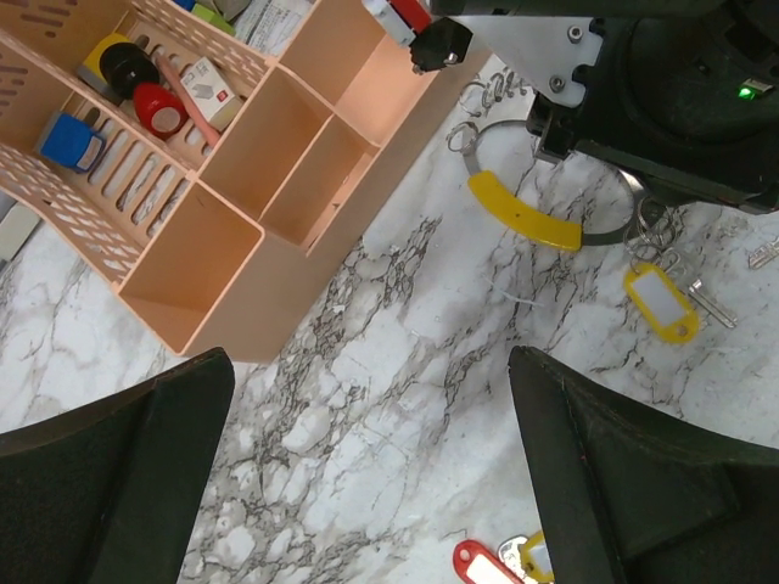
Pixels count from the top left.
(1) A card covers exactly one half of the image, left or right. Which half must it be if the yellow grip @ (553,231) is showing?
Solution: left
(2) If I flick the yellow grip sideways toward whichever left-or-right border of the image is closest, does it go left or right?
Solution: right
